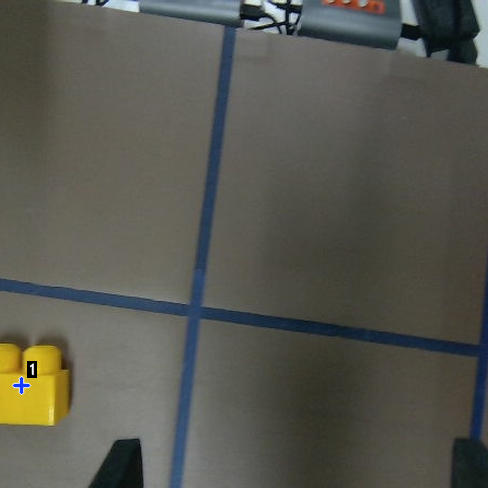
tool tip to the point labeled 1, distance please Approx. 29.4 centimetres
